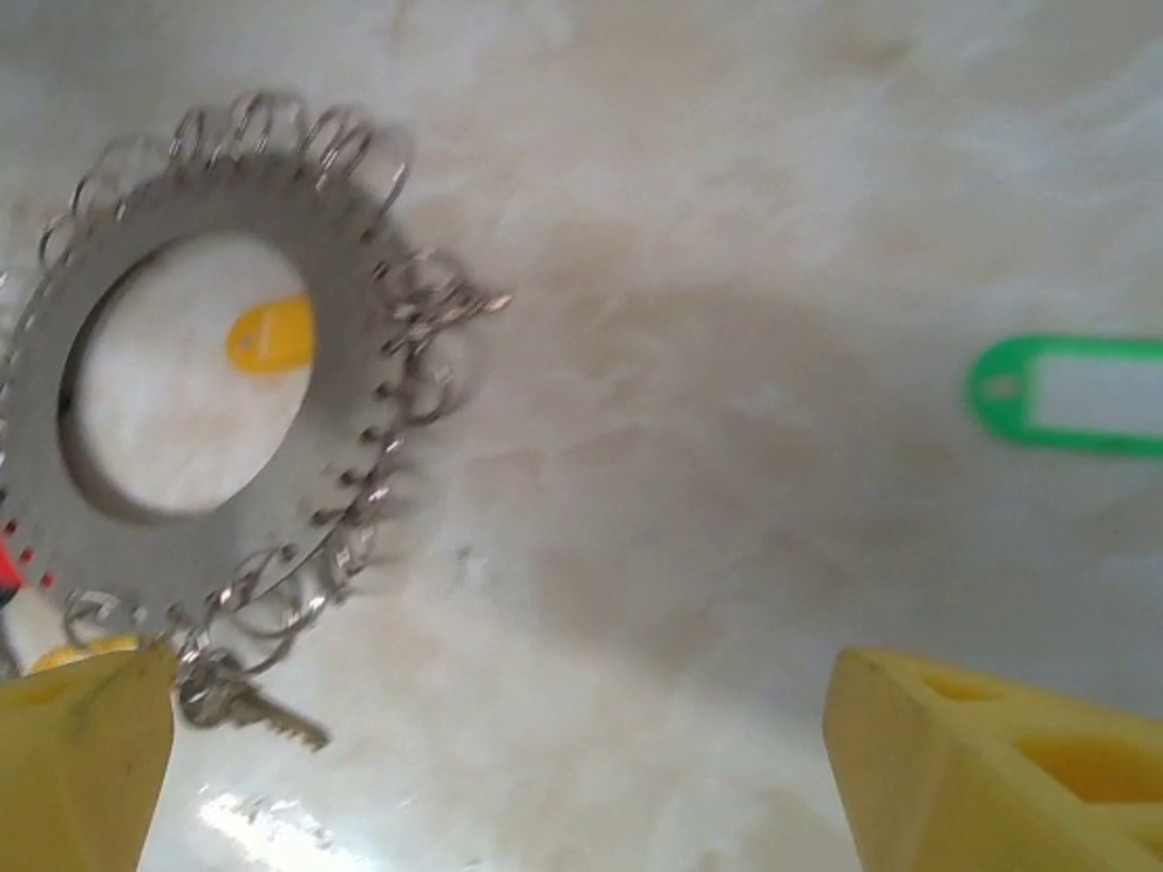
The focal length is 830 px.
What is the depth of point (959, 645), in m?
0.155
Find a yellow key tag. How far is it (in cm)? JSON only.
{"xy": [268, 339], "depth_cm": 22.3}
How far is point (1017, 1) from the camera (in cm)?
18.4
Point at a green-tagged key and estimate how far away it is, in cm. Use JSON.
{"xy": [1040, 389], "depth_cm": 16.1}
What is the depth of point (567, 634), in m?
0.180
